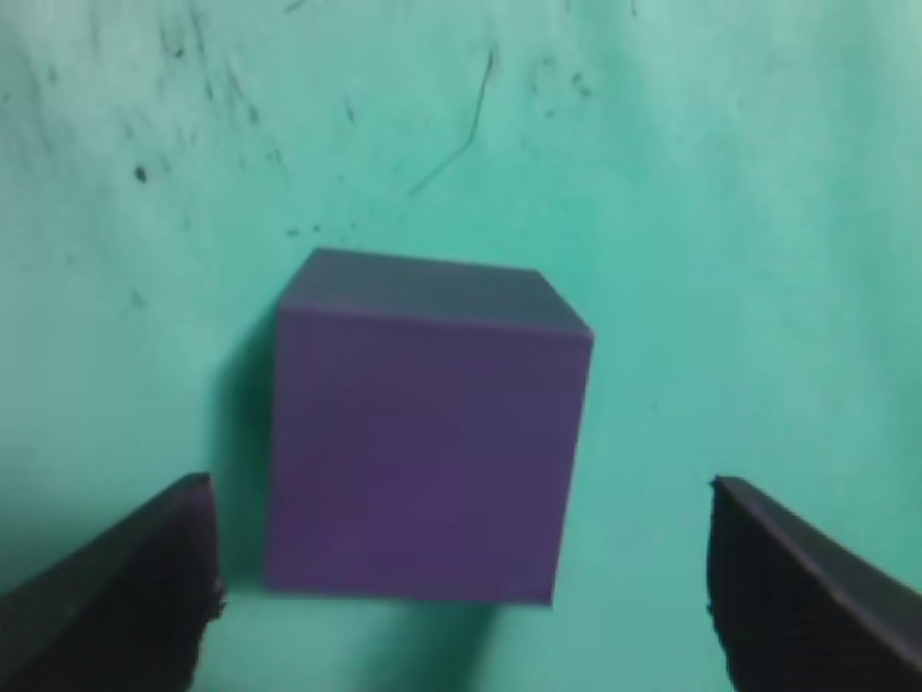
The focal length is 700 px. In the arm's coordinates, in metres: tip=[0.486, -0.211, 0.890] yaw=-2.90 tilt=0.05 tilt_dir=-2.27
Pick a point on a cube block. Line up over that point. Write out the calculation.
Cube block: at (418, 456)
Going straight down, the gripper lands at: (456, 455)
Gap right in the image: about -0.007 m
Gap up in the image: about 0.000 m
Image right, in the arm's axes = (cos(yaw), sin(yaw)) = (cos(-2.90), sin(-2.90)) = (-0.971, -0.239)
Image up, in the arm's axes = (-sin(yaw), cos(yaw)) = (0.239, -0.971)
Move = gap right * image right + gap up * image up = -0.007 * (-0.971, -0.239) + 0.000 * (0.239, -0.971) = (0.007, 0.002) m
Goal = tip + move = (0.486, -0.211) + (0.007, 0.002) = (0.493, -0.209) m
Length of the move = sqrt(0.007^2 + 0.002^2) = 0.007 m
Lined up before the move (within 0.02 m)? 0.007 < 0.02, so yes
